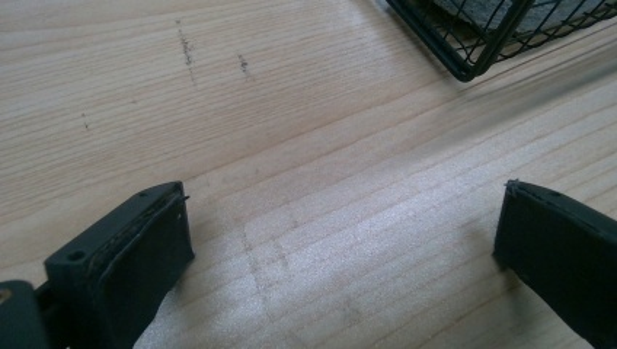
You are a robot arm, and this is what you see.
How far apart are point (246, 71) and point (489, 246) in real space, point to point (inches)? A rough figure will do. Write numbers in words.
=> Four inches
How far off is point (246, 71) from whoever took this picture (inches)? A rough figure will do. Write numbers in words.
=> Five inches
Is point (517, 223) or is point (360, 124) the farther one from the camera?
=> Point (360, 124)
